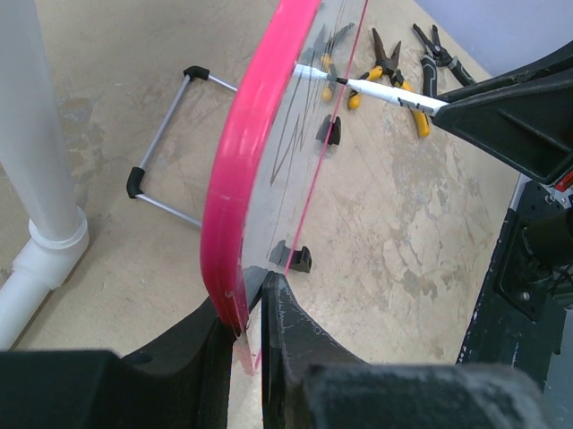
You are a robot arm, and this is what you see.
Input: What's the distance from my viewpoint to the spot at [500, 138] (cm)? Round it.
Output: 24 cm.
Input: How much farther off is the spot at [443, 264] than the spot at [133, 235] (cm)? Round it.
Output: 13 cm.
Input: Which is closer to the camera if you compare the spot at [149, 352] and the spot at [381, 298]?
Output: The spot at [149, 352].
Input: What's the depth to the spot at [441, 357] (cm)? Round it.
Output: 40 cm.
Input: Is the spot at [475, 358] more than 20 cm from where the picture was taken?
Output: Yes.
